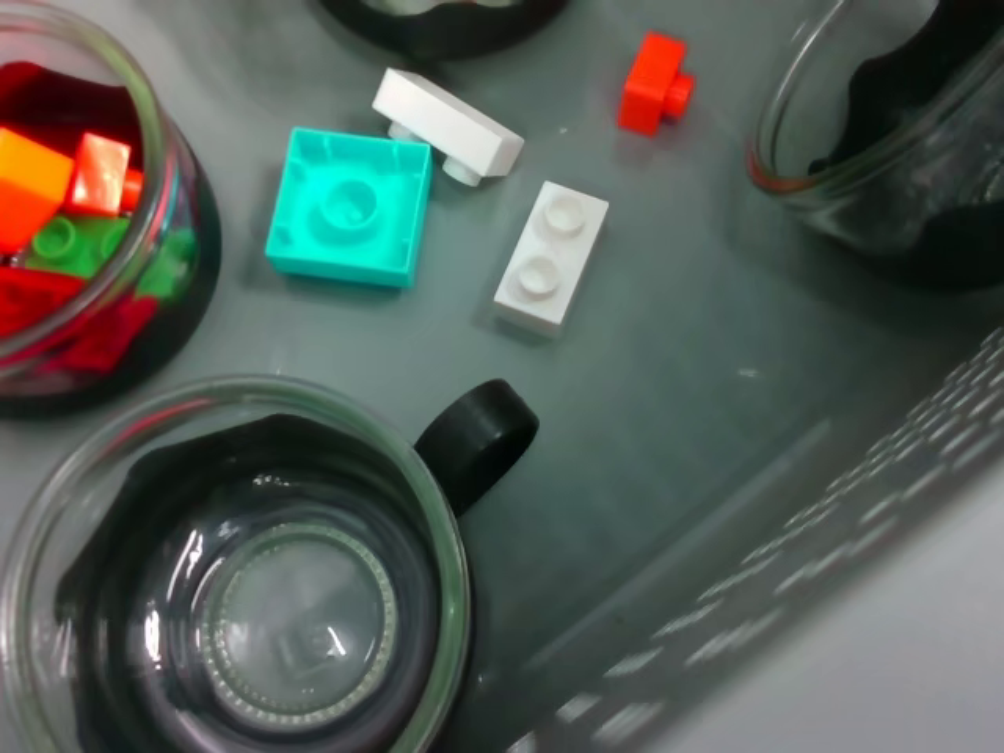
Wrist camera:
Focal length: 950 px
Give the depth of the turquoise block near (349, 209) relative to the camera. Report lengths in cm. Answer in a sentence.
The turquoise block near (349, 209) lies at roughly 21.4 cm from the camera.
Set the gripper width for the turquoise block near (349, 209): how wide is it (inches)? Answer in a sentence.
Side to side, the width of the turquoise block near (349, 209) is about 1.3 in.
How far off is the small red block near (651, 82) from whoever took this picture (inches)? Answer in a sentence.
The camera is separated from the small red block near (651, 82) by 8.4 in.
